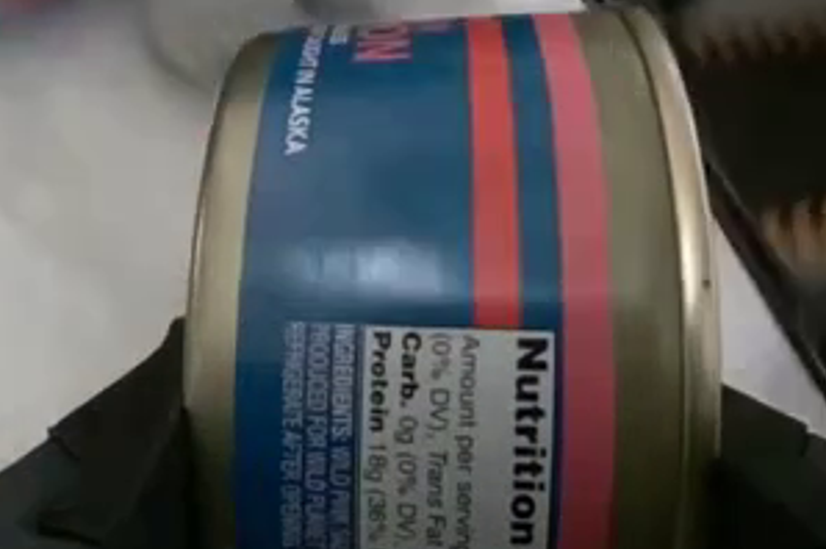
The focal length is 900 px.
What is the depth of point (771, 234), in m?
0.472
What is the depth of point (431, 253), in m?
0.076
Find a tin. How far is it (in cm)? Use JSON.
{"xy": [453, 372], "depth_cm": 7.3}
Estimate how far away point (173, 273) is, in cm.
42.4
